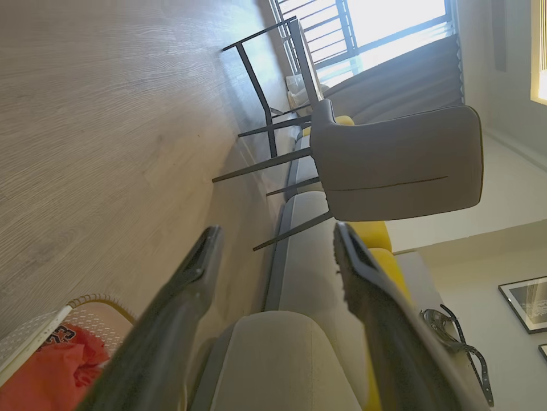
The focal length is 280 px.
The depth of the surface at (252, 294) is 1166 mm.
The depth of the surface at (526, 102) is 2866 mm.
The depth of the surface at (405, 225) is 2646 mm.
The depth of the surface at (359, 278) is 74 mm.
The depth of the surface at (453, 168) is 871 mm.
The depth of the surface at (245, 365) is 664 mm.
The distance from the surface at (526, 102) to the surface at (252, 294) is 3700 mm.
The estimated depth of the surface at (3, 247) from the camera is 440 mm.
